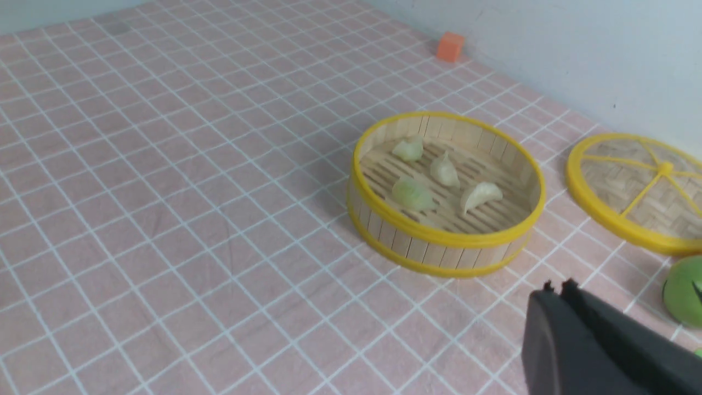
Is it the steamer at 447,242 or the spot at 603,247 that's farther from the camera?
The spot at 603,247 is further away.
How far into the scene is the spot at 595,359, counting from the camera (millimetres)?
Its depth is about 84 millimetres.
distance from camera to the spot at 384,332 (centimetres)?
About 48.1 centimetres from the camera.
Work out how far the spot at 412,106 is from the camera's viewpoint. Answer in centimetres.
That's 75.9 centimetres.
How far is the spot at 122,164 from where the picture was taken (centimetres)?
Close to 61.2 centimetres.
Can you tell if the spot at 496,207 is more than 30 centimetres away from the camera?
yes
